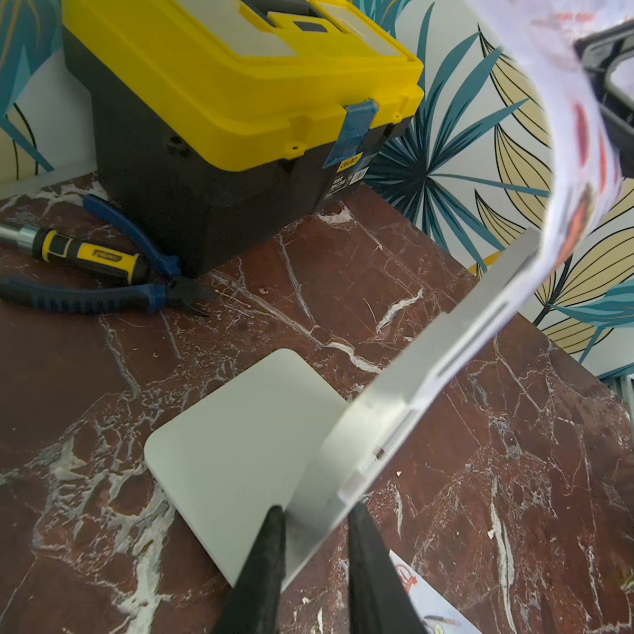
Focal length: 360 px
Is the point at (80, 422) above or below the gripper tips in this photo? In the photo, the point at (80, 422) is above the gripper tips.
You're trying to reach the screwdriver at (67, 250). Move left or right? Left, I think.
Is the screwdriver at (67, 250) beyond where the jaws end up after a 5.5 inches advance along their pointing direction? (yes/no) yes
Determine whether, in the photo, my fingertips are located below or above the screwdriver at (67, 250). In the photo, the fingertips are below the screwdriver at (67, 250).
